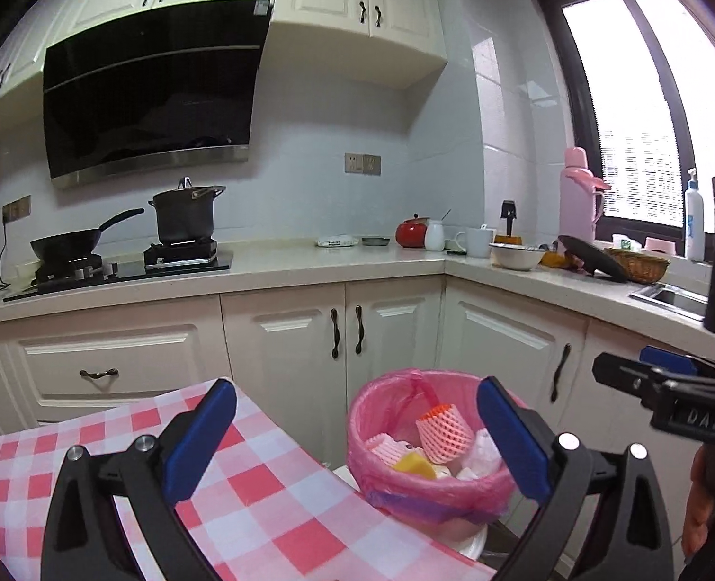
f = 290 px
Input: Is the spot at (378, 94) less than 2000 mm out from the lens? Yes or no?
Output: Yes
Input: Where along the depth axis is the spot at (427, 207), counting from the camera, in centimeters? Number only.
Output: 120.5
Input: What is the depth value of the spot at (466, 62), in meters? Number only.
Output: 0.812
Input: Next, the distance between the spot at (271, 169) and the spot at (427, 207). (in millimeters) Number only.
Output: 678
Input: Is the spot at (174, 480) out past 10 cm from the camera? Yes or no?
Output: No
